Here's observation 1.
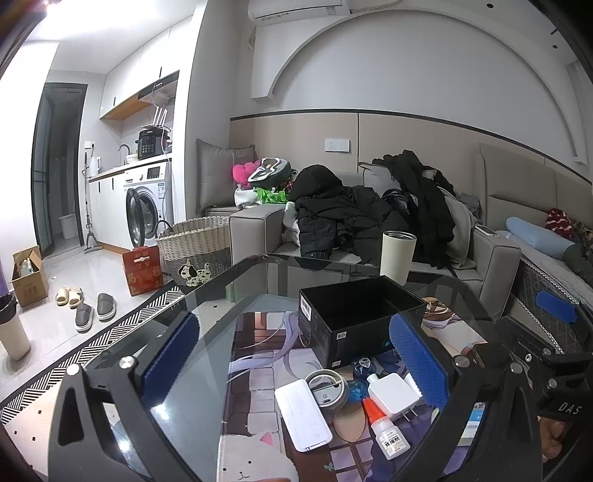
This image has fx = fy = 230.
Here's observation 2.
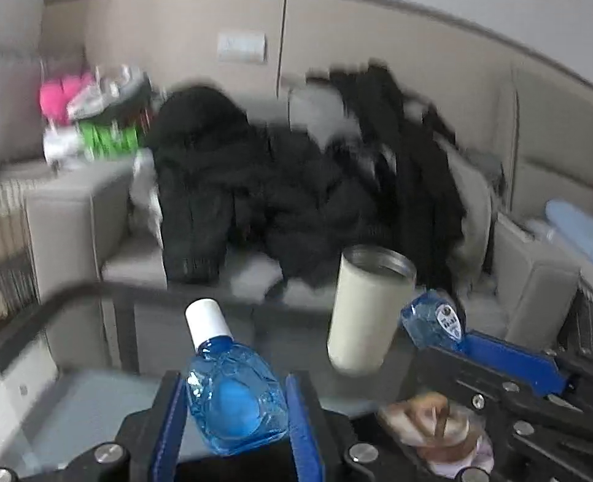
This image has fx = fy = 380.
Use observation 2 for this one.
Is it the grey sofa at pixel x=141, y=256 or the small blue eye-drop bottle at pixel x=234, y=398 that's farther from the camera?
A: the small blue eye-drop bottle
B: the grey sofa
B: the grey sofa
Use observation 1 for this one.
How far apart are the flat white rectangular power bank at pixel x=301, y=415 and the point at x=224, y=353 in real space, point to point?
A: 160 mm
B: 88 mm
A: 160 mm
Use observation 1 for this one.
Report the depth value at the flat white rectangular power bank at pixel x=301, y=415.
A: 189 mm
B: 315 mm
A: 189 mm
